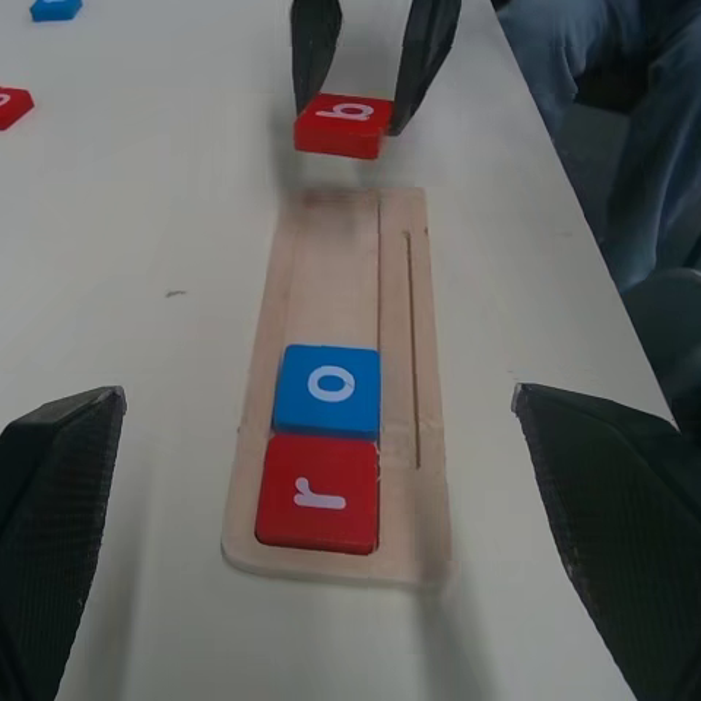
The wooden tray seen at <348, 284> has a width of 59 mm.
